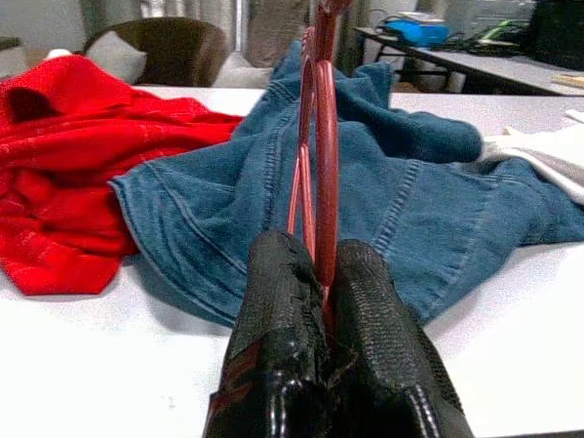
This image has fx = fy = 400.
Nearer to camera: point [342, 254], or point [173, 217]?
point [342, 254]
How far does point [499, 301] lie from the point of view of this shot? [cm] No need to be exact. Digits only.
26
What's the range from the camera to point [557, 235]? [cm] No need to be exact. Digits only.
32
Which would the camera see as farther away: point [175, 257] or point [224, 165]?
point [224, 165]
how far between point [173, 217] and point [224, 165]
[cm] No need to be exact. Digits only.
9
Let me know the depth of point [39, 258]. [cm] No need to be exact. Digits only.
24
